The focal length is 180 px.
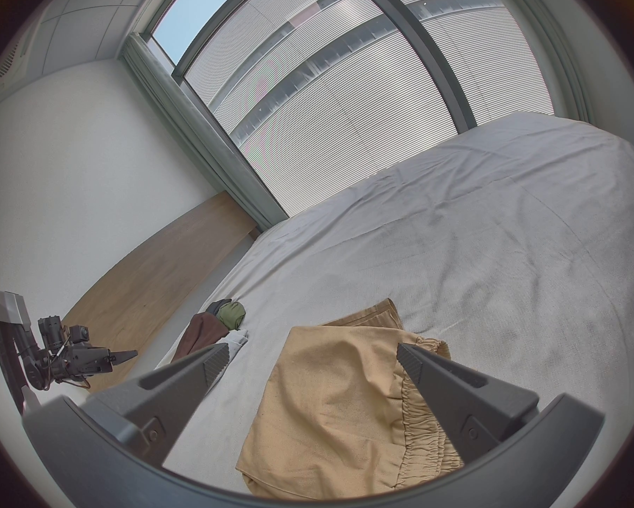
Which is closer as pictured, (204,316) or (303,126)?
(204,316)

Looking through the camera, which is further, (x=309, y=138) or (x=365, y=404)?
(x=309, y=138)

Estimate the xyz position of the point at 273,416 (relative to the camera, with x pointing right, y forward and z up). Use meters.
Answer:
(-0.055, 0.183, -0.210)

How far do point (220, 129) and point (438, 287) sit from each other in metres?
1.614

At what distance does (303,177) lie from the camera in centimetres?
121.3

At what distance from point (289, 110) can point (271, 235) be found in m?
0.836

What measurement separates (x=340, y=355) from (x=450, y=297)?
16.6 centimetres

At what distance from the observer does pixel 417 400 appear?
0.374 ft

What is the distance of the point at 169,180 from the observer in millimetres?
1000

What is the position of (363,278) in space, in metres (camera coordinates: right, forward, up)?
(0.093, 0.353, -0.048)

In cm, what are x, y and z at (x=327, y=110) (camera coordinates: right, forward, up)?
(6.8, 93.3, 86.7)

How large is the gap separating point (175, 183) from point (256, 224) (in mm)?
699

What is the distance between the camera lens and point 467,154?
0.481 meters

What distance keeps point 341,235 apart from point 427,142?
2.984 ft

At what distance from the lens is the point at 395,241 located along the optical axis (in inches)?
15.11

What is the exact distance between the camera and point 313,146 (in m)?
1.081

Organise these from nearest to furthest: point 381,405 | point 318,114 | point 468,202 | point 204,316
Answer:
point 381,405 < point 468,202 < point 204,316 < point 318,114

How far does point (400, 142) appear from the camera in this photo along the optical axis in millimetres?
937

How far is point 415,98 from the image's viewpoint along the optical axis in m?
0.773

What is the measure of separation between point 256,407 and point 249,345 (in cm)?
17.2

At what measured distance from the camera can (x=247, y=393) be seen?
0.278m

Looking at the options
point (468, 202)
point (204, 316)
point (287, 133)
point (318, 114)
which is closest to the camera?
point (468, 202)
